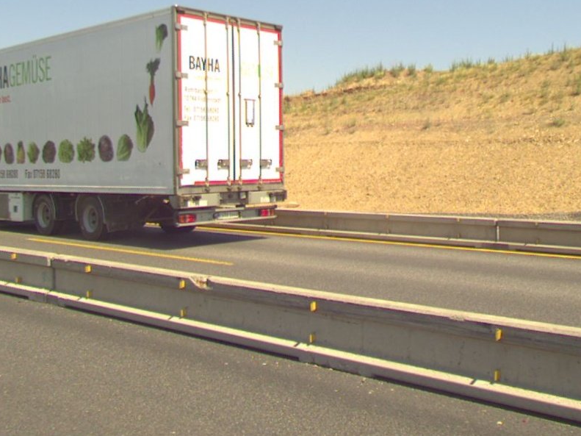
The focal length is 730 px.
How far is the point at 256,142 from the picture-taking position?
1254 cm

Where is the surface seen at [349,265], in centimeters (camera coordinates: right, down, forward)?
(85, 65, 1065)

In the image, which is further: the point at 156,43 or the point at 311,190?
the point at 311,190

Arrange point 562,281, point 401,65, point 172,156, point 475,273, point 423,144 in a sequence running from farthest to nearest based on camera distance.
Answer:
point 401,65
point 423,144
point 172,156
point 475,273
point 562,281

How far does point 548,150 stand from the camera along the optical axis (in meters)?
39.1

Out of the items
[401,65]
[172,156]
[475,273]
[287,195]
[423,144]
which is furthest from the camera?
[401,65]

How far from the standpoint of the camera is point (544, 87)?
1971 inches

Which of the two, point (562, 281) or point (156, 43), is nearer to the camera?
point (562, 281)

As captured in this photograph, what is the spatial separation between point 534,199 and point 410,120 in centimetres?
2021

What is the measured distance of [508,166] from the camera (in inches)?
1552

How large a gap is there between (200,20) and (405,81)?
2332 inches

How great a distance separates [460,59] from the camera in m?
67.7

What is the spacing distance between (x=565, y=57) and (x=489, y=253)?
45.3m

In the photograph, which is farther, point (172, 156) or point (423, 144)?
point (423, 144)

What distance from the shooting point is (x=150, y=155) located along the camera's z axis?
41.9 feet

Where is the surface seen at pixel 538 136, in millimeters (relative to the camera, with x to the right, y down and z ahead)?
(13969, -4460, 40488)

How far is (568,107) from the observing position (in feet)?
152

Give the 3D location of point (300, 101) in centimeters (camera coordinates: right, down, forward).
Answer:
(20, -209, 1332)

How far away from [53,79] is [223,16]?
15.7ft

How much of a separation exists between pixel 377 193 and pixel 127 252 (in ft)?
101

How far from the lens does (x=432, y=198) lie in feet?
130

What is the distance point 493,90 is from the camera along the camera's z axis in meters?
53.2

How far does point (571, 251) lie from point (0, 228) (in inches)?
531
